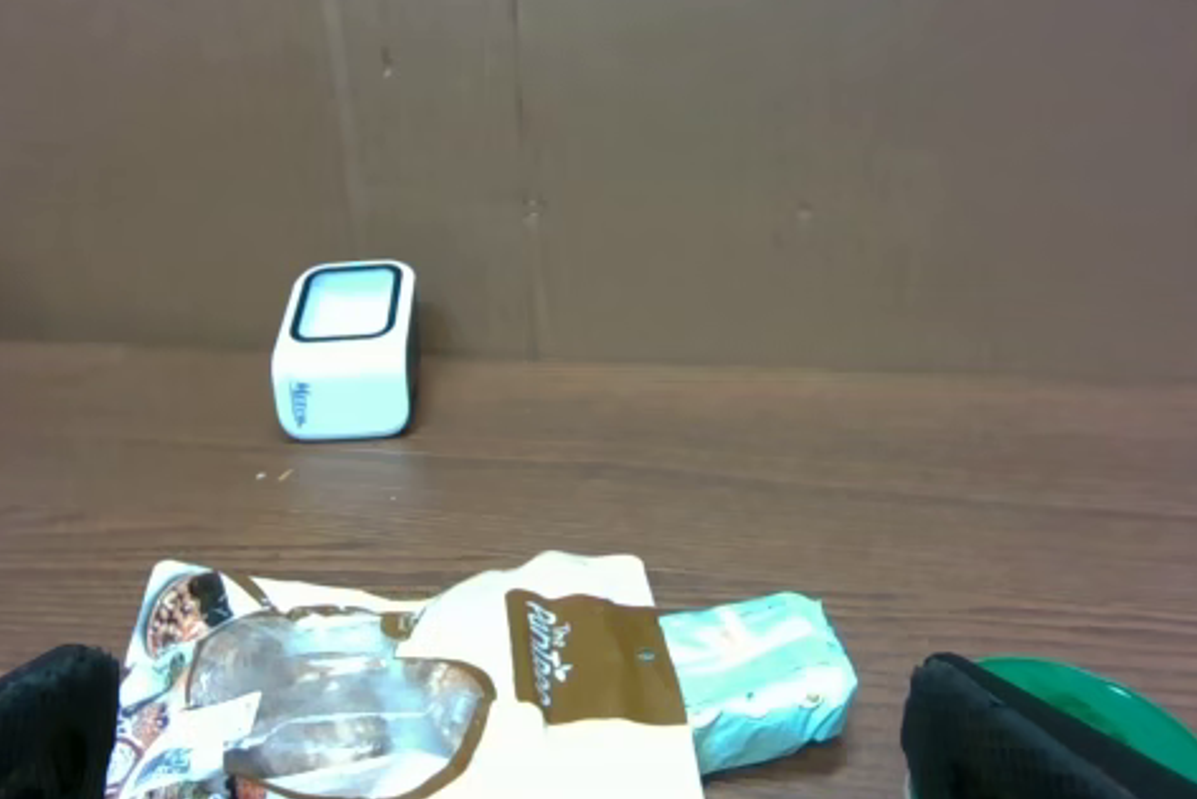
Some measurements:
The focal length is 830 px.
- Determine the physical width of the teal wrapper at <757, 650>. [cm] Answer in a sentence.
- From the image, the width of the teal wrapper at <757, 650> is estimated at 6.1 cm.
